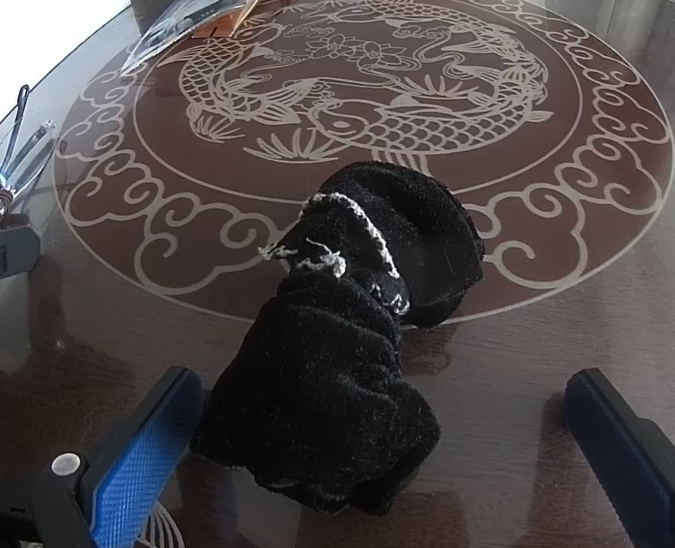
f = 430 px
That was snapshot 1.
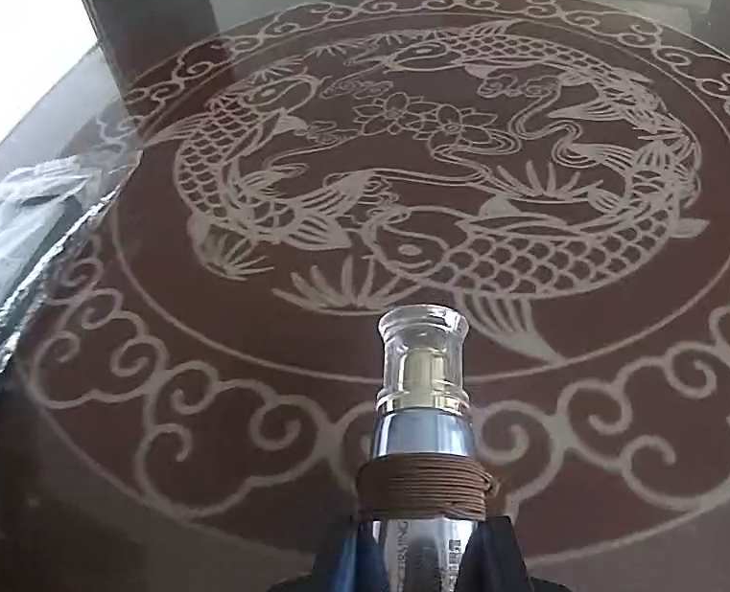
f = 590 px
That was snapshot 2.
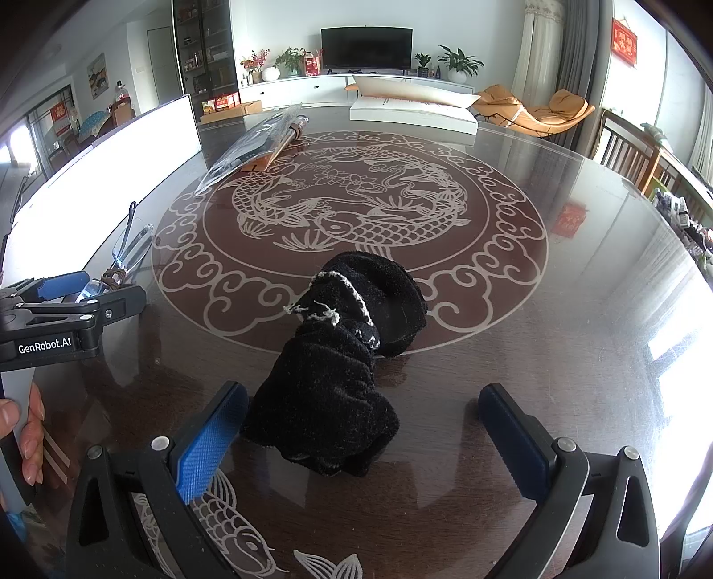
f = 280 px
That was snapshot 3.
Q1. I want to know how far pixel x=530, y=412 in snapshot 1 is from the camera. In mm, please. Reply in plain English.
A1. From where the picture was taken, pixel x=530, y=412 in snapshot 1 is about 98 millimeters away.

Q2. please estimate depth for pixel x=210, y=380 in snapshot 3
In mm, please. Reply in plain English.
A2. Along the camera's viewing axis, pixel x=210, y=380 in snapshot 3 is 107 millimeters out.

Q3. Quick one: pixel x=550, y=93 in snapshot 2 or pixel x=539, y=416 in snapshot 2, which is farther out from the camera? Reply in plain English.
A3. Checking pixel x=539, y=416 in snapshot 2 against pixel x=550, y=93 in snapshot 2, the farther from the camera turns out to be pixel x=550, y=93 in snapshot 2.

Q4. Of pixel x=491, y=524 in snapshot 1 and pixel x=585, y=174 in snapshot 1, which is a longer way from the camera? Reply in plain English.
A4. Looking at pixel x=491, y=524 in snapshot 1 and pixel x=585, y=174 in snapshot 1, the one further back is pixel x=585, y=174 in snapshot 1.

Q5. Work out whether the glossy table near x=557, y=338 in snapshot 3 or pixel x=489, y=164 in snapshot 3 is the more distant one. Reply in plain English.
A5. Between pixel x=489, y=164 in snapshot 3 and the glossy table near x=557, y=338 in snapshot 3, the one that lies farther from the camera is pixel x=489, y=164 in snapshot 3.

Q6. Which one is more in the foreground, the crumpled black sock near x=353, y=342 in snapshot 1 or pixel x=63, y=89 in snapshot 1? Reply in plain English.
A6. The crumpled black sock near x=353, y=342 in snapshot 1 and pixel x=63, y=89 in snapshot 1 differ in depth, and the closer of them is the crumpled black sock near x=353, y=342 in snapshot 1.

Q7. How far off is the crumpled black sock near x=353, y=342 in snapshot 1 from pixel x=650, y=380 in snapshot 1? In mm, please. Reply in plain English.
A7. Pixel x=650, y=380 in snapshot 1 and the crumpled black sock near x=353, y=342 in snapshot 1 are 88 millimeters apart.

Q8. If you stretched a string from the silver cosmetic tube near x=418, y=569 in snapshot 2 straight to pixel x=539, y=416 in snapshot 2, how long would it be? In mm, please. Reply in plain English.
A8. The silver cosmetic tube near x=418, y=569 in snapshot 2 and pixel x=539, y=416 in snapshot 2 sit about 52 millimeters from each other.

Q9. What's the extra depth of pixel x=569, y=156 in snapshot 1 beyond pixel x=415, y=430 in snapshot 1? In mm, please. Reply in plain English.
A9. Compared with pixel x=415, y=430 in snapshot 1, pixel x=569, y=156 in snapshot 1 is farther from the lens by 69 millimeters.

